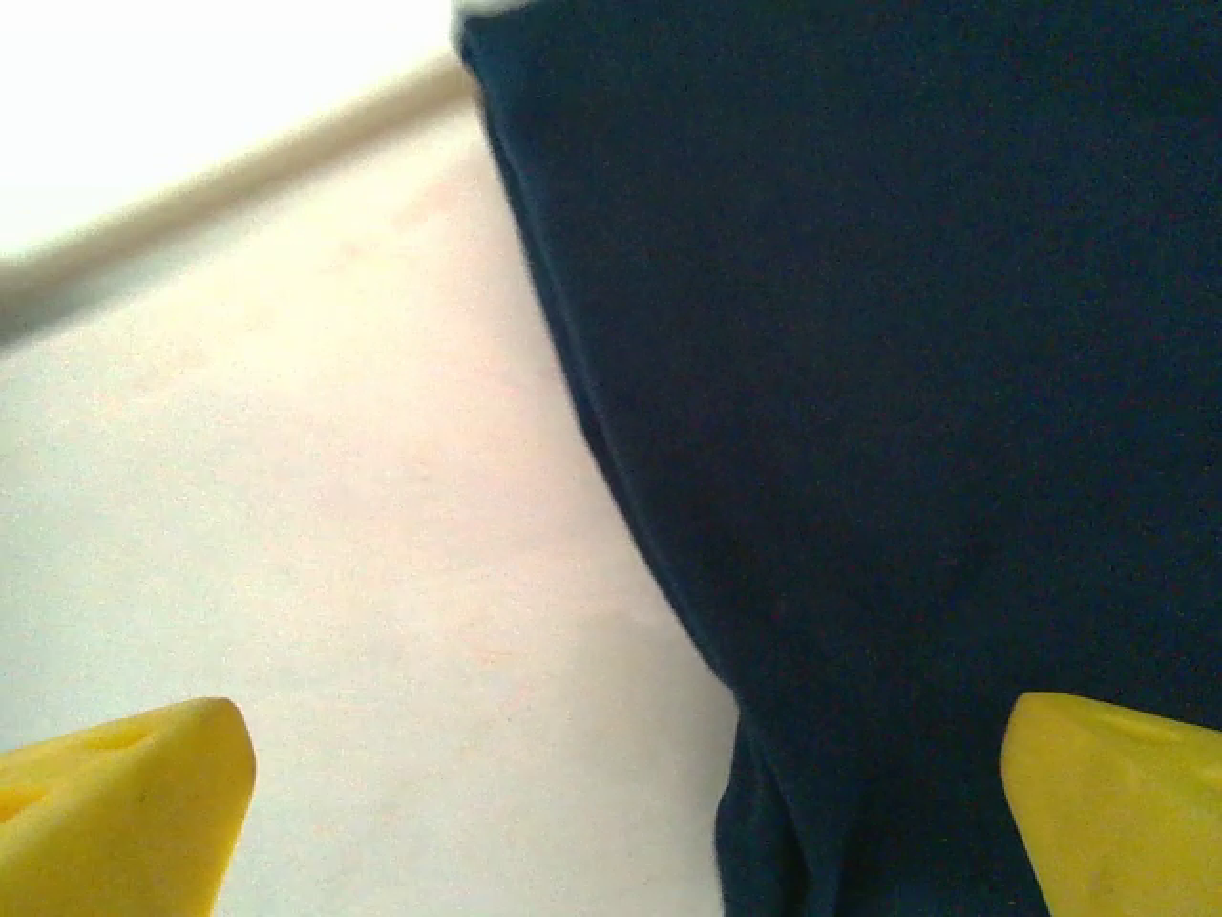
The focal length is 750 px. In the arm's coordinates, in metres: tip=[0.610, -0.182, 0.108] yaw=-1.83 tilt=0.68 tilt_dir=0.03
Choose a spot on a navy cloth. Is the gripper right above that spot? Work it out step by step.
Navy cloth: at (875, 262)
Spot straight below the gripper: (701, 680)
Error right in the image ≈ 0.042 m
Error up in the image ≈ 0.088 m
Image right, in the arm's axes = (cos(yaw), sin(yaw)) = (cos(-1.83), sin(-1.83)) = (-0.256, -0.967)
Image up, in the arm's axes = (-sin(yaw), cos(yaw)) = (0.967, -0.256)
Move = error right · image right + error up · image up = 0.042 · (-0.256, -0.967) + 0.088 · (0.967, -0.256) = (0.074, -0.063) m
Target = tip + move = (0.610, -0.182) + (0.074, -0.063) = (0.684, -0.245) m
Length of the move = √(0.074² + (-0.063)²) = 0.097 m
Lined up (within 0.02 m)? 0.097 ≥ 0.02, so no
